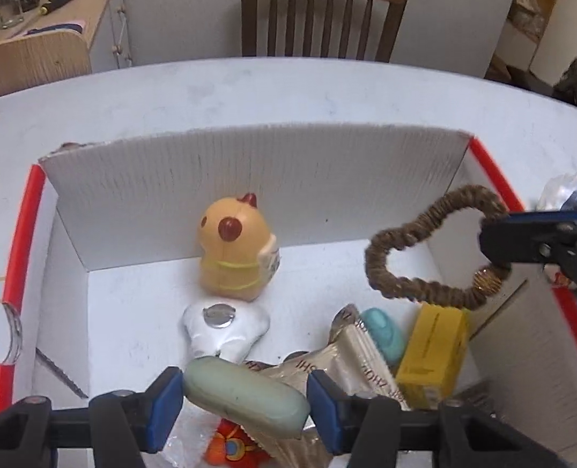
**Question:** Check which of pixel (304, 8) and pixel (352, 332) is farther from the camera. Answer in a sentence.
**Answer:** In terms of distance to the camera, between pixel (304, 8) and pixel (352, 332) the larger belongs to pixel (304, 8).

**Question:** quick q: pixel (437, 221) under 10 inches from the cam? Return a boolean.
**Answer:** True

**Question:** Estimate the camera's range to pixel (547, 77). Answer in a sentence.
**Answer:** Seen from the camera, pixel (547, 77) lies at a depth of 82.3 inches.

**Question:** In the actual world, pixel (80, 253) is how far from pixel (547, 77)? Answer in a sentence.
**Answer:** The actual distance between pixel (80, 253) and pixel (547, 77) is close to 111.7 inches.

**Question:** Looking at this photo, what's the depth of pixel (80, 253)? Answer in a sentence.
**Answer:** Relative to the camera, pixel (80, 253) sits at a depth of 9.6 inches.

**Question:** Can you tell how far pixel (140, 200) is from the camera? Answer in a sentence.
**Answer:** The camera sees pixel (140, 200) at a depth of 9.0 inches.

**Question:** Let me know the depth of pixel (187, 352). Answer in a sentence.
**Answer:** Along the camera's viewing axis, pixel (187, 352) is 9.3 inches out.

